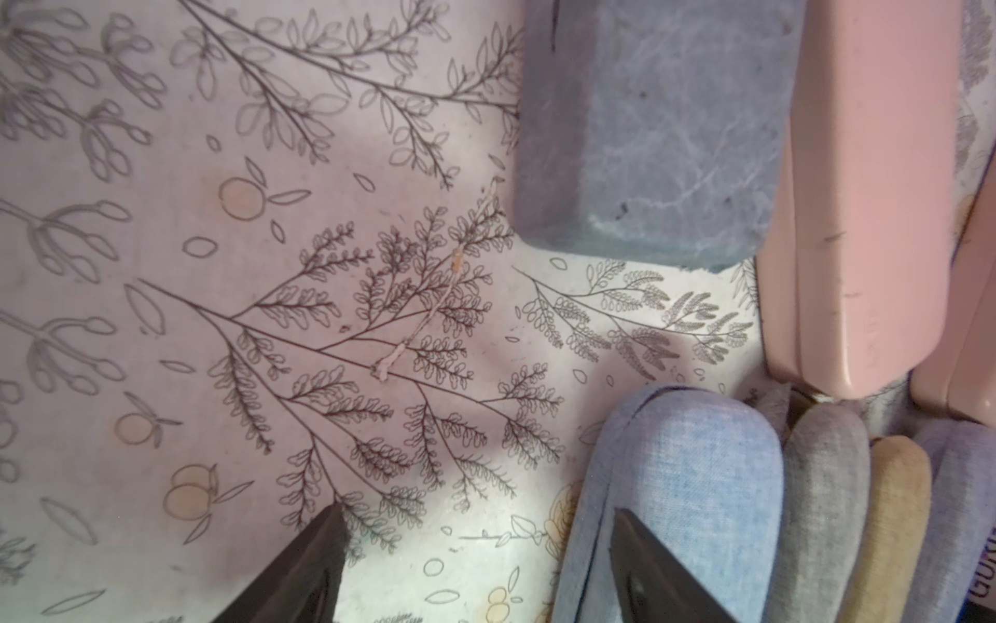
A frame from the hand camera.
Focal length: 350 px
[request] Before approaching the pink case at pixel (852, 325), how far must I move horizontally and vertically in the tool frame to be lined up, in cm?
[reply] Right by 12.8 cm, up by 3.2 cm
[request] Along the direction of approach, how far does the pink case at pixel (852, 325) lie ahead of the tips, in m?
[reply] ~0.046 m
